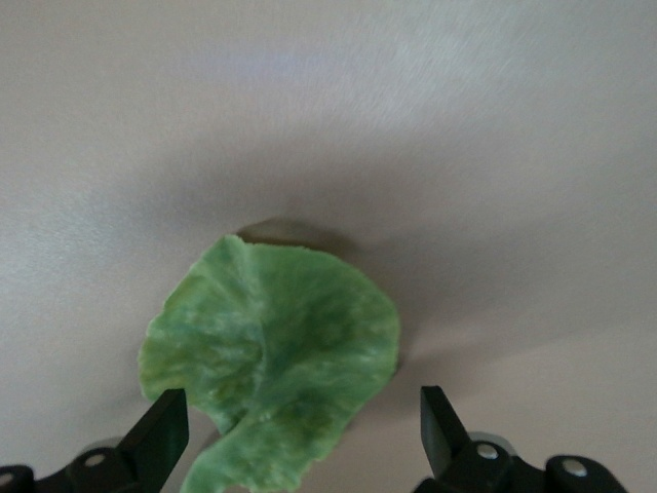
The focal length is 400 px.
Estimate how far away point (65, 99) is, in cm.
15.2
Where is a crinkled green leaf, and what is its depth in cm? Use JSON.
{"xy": [277, 336], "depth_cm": 17.5}
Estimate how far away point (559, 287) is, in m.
0.161
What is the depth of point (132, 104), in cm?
15.1
